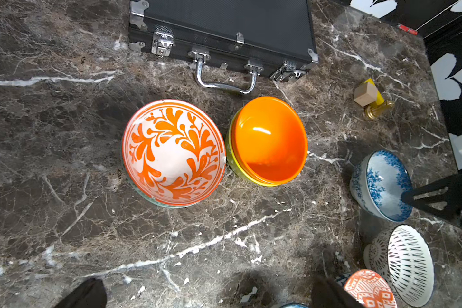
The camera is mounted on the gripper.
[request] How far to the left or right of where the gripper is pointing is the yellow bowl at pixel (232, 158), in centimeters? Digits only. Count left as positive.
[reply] -3.2
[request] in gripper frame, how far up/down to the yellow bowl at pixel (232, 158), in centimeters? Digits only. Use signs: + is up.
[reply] -3.2
